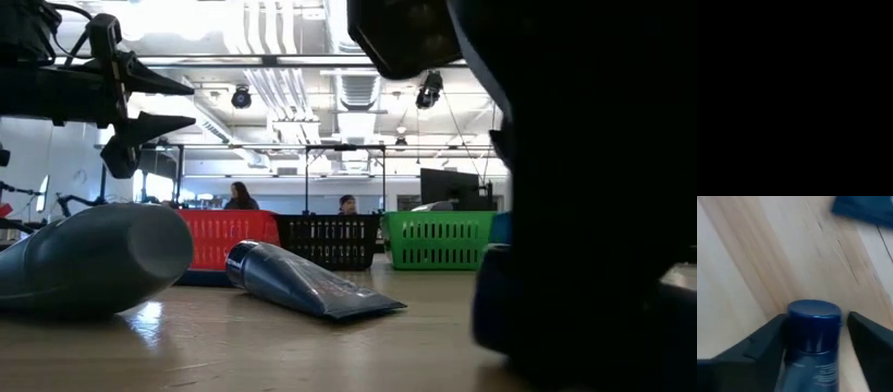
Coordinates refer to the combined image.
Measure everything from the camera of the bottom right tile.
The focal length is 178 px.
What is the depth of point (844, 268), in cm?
9.3
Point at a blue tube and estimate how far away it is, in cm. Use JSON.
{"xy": [812, 340], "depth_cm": 8.2}
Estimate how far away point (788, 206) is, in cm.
8.7
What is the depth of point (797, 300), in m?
0.097
